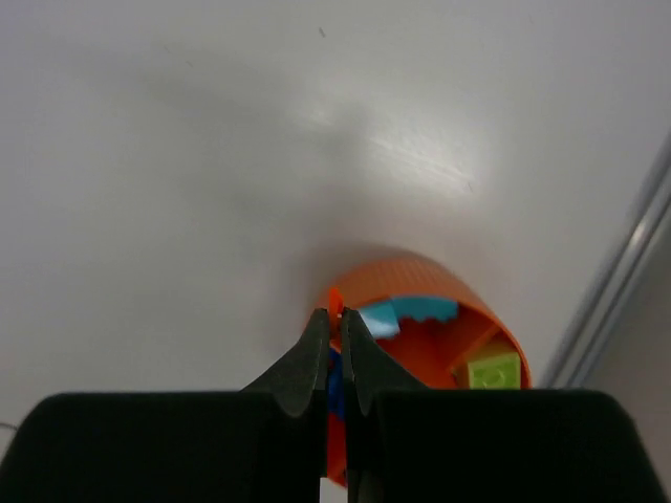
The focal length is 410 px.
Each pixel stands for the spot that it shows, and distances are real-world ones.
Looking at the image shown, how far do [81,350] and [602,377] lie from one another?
44.6 cm

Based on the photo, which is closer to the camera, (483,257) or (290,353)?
(290,353)

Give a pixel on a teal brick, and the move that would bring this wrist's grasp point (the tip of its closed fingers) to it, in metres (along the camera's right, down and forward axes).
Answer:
[415, 311], offset (0.050, 0.014, 0.118)

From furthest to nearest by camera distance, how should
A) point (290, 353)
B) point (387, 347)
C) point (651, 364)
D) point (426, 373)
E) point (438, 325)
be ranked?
1. point (651, 364)
2. point (438, 325)
3. point (387, 347)
4. point (426, 373)
5. point (290, 353)

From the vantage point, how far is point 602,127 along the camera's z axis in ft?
0.957

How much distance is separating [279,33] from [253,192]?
0.110 metres

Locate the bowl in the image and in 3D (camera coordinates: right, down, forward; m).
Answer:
(419, 276), at (0.049, 0.012, 0.262)

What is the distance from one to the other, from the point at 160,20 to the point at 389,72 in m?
0.158

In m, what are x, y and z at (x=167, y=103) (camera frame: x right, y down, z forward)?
(-0.124, -0.108, 0.289)

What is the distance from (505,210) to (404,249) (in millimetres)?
81

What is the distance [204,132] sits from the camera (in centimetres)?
29.4

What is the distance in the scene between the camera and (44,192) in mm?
306

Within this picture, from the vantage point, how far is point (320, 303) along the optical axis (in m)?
0.327

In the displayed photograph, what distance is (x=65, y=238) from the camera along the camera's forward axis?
316 millimetres

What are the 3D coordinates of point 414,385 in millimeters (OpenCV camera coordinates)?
(14, 25, 81)

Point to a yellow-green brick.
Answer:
[492, 371]

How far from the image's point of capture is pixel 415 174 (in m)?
0.302

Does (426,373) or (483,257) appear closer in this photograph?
(426,373)

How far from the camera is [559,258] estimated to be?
0.319m

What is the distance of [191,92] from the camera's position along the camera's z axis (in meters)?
0.287
